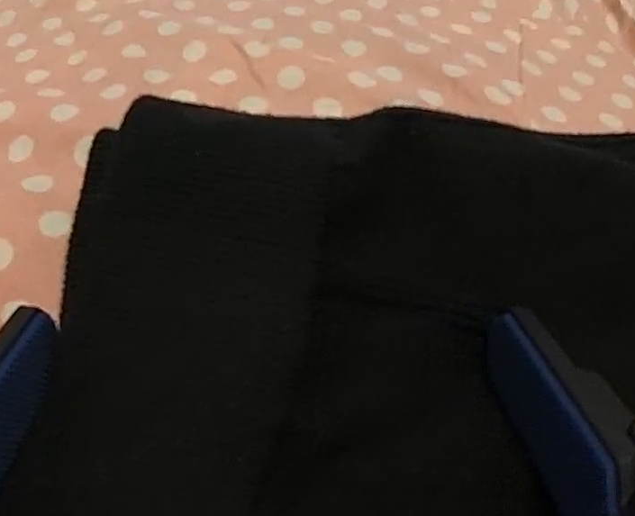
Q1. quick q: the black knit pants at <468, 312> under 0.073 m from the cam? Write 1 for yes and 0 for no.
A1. 0

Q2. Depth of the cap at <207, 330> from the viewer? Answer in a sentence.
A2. The camera can't see the cap from here.

